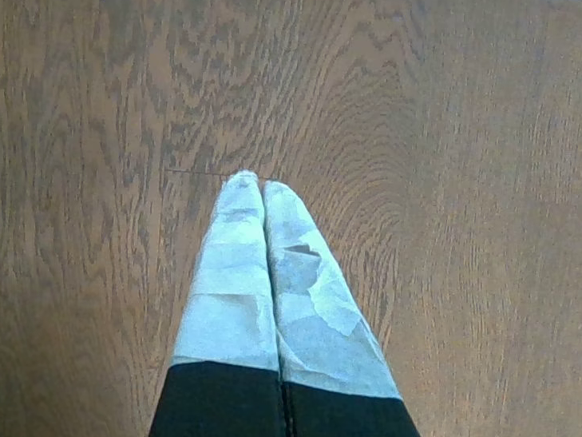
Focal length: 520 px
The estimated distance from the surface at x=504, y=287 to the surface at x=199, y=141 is 392 mm.
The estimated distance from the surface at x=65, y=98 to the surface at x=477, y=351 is 556 mm.
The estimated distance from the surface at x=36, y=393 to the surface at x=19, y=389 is 20 mm.
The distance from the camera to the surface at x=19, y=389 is 544 mm.
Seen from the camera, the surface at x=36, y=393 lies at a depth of 548 mm.
